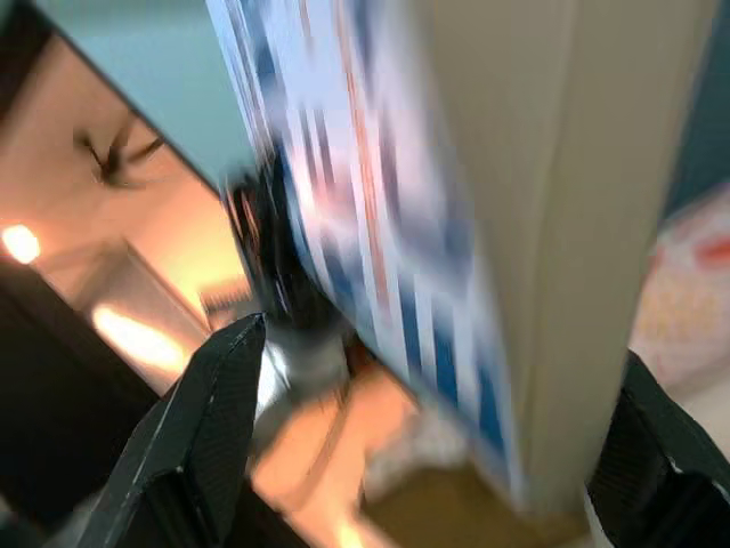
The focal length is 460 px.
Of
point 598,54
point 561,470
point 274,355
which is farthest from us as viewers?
point 274,355

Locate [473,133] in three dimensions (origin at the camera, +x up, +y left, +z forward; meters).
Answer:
(0.019, -0.015, 0.065)

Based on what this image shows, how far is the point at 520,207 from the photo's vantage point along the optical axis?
0.064 metres

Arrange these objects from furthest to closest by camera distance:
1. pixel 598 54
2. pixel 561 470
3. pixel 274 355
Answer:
1. pixel 274 355
2. pixel 561 470
3. pixel 598 54

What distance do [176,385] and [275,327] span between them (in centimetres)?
16.6

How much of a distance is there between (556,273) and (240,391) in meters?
0.062

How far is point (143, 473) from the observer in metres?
0.065

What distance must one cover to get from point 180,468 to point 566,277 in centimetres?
6.1

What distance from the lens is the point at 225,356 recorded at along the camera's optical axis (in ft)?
0.281

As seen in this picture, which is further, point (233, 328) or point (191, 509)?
point (233, 328)

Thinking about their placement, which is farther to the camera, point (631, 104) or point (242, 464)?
point (242, 464)

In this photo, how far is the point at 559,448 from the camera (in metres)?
0.075

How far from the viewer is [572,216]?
0.062m

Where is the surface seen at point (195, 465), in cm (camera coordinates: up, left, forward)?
(-3.0, 2.5, 6.9)

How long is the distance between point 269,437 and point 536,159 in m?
0.295

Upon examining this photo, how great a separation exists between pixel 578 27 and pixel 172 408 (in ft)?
0.262

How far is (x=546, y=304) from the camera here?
6.7cm

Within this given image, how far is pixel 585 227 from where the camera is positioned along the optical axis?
6.3 centimetres

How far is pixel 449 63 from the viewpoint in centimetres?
6.4

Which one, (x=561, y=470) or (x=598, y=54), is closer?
(x=598, y=54)

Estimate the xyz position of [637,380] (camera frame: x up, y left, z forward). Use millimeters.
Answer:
(-19, -46, 78)

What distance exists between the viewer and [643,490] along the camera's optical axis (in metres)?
0.072
